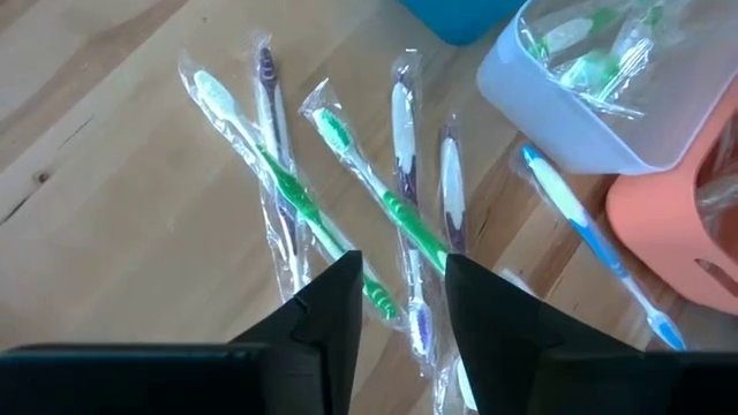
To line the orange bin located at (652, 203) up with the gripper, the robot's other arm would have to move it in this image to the left.
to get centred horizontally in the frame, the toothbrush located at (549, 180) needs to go left.
